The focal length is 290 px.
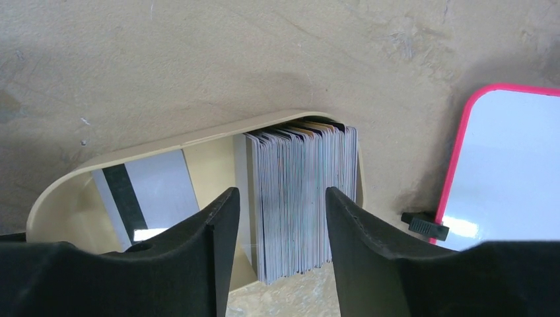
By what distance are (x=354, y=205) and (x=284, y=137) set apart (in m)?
0.059

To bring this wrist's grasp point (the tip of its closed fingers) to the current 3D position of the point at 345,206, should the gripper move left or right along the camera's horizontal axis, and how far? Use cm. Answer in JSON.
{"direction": "right", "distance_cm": 2.5}

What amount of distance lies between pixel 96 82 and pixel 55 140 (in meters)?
0.042

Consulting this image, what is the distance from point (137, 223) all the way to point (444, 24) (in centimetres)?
28.7

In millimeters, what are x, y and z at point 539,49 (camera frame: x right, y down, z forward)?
(256, -115, 287)

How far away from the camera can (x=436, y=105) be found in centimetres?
25.8

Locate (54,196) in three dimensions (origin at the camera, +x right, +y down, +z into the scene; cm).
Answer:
(-12.1, 1.7, 14.9)

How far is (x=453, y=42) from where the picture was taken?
0.815 ft

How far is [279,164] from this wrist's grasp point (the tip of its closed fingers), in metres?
0.015

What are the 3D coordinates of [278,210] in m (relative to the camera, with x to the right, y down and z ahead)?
(-0.004, 0.026, 0.160)

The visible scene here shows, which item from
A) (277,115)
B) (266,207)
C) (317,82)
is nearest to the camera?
(266,207)

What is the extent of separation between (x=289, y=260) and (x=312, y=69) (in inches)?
5.29

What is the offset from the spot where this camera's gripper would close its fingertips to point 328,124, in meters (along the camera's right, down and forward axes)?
(0.027, -0.038, 0.020)

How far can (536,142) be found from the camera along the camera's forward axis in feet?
0.767

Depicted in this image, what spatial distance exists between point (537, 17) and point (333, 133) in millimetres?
276

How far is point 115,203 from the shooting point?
0.184 m

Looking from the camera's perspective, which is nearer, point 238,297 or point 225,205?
point 225,205

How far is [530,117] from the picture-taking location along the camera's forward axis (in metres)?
0.234

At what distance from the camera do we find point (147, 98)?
0.586 feet

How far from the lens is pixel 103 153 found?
0.178m

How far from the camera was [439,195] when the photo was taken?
0.935ft

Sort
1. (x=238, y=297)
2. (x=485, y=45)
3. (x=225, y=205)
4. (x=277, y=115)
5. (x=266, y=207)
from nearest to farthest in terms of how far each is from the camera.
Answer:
(x=225, y=205)
(x=266, y=207)
(x=277, y=115)
(x=238, y=297)
(x=485, y=45)

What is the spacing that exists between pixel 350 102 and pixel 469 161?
0.123 meters

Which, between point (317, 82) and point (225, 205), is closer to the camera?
point (225, 205)

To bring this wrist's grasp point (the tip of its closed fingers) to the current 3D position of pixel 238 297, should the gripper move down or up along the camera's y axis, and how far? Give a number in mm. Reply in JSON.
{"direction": "down", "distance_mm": 95}

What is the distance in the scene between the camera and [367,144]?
0.794 feet

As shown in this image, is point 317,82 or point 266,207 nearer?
point 266,207
